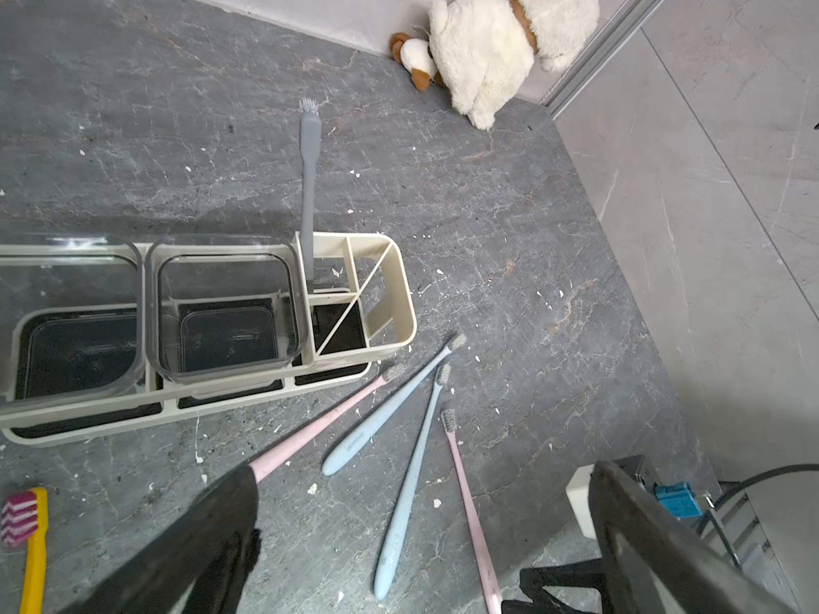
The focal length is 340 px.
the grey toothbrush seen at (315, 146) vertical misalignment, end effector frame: 7.2 cm up
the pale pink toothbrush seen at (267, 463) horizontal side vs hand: left
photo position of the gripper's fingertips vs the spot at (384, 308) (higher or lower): lower
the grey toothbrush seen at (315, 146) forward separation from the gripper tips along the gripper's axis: 12.6 cm
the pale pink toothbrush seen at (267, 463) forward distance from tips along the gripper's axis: 11.5 cm
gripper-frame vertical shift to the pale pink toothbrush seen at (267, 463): 13.6 cm down
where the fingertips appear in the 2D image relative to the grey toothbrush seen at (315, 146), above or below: below
